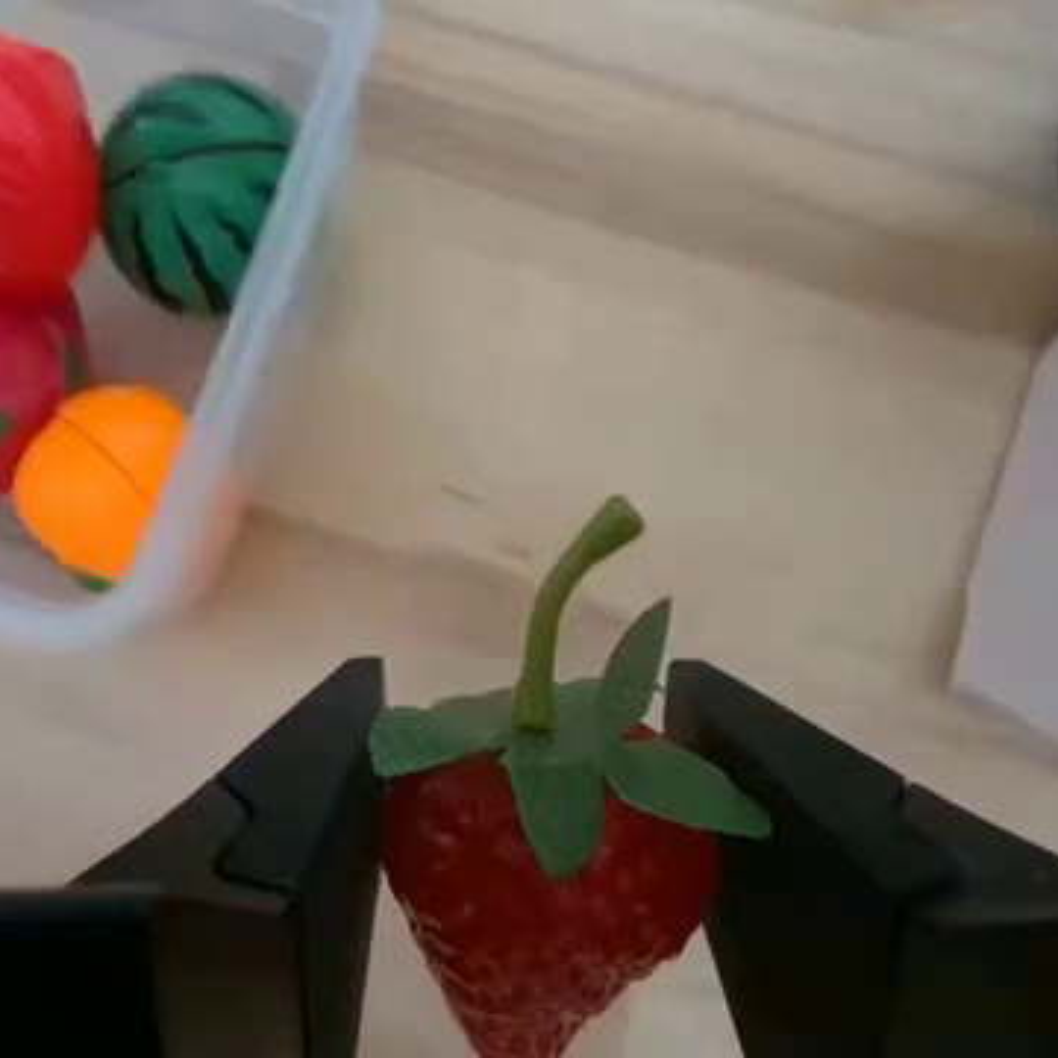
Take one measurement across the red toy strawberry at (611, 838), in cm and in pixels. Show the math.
True size ≈ 3.0 cm
Edges: (476, 696), (694, 926)
Size in pixels = √((694 − 476)² + (926 − 696)²) = 317 px
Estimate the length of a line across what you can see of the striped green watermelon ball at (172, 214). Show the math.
True size ≈ 5.5 cm
Edges: (146, 292), (218, 77)
Size in pixels = √((218 − 146)² + (292 − 77)²) = 227 px
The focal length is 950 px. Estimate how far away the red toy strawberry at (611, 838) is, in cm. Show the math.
Depth = focal length × true size / size in pixels = 950 × 3.0 / 317 = 9.0 cm
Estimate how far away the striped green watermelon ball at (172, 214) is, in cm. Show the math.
Depth = focal length × true size / size in pixels = 950 × 5.5 / 227 = 23.0 cm
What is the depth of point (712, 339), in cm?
27.9
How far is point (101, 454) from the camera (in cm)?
22.5
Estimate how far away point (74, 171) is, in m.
0.22
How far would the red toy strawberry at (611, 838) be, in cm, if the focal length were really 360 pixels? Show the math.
Depth = focal length × true size / size in pixels = 360 × 3.0 / 317 = 3.4 cm
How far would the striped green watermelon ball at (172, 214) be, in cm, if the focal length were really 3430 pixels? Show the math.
Depth = focal length × true size / size in pixels = 3430 × 5.5 / 227 = 83.1 cm
